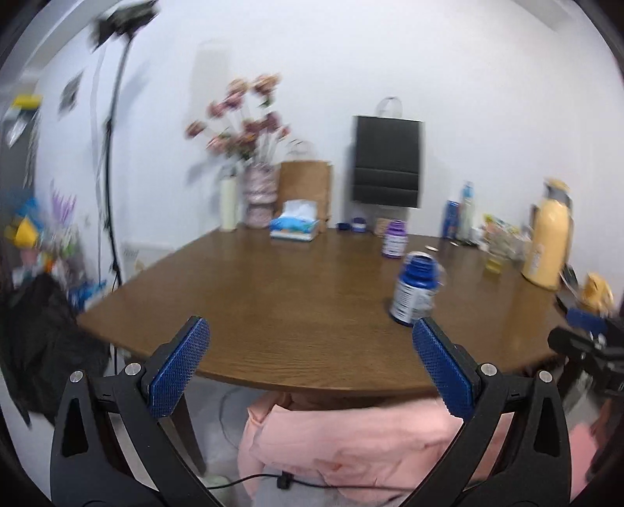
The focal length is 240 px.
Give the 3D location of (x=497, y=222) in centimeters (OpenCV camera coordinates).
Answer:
(84.9, -12.1, 84.6)

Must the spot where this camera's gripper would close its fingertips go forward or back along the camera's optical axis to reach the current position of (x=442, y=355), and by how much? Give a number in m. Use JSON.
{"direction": "back", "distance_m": 0.054}

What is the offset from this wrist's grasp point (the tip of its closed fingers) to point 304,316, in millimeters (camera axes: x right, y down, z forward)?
(-9, 67, 224)

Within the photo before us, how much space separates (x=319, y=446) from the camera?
0.642 ft

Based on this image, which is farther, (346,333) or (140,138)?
(140,138)

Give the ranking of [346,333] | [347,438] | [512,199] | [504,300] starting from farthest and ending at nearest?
[512,199]
[504,300]
[346,333]
[347,438]

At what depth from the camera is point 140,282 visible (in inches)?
15.74

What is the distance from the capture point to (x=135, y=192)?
98.6cm

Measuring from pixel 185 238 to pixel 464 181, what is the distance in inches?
51.50

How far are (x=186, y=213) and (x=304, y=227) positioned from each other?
24.66 inches

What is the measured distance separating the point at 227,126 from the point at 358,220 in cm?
66.9

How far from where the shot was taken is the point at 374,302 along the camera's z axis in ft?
1.323

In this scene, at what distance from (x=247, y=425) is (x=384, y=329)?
0.272m

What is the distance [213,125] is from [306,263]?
759 millimetres

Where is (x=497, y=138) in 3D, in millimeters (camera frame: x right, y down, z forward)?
(878, -520, 787)

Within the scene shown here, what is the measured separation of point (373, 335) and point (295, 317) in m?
0.117

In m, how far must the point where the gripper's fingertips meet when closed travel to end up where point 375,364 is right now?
0.181

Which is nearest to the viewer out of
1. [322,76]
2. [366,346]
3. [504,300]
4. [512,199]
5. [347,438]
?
[347,438]

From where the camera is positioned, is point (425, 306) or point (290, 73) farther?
point (290, 73)

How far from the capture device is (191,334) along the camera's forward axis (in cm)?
8.6

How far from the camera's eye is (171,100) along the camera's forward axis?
0.849m

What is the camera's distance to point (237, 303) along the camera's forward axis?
0.374m

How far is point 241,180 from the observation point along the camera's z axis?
0.894 metres

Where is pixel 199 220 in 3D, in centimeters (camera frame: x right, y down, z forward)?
(-50.3, -12.8, 101.3)

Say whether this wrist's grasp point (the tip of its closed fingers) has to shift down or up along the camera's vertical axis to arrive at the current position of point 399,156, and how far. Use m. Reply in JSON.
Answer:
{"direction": "up", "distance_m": 0.357}

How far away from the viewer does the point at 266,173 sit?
83.2cm

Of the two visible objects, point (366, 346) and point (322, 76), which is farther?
point (322, 76)
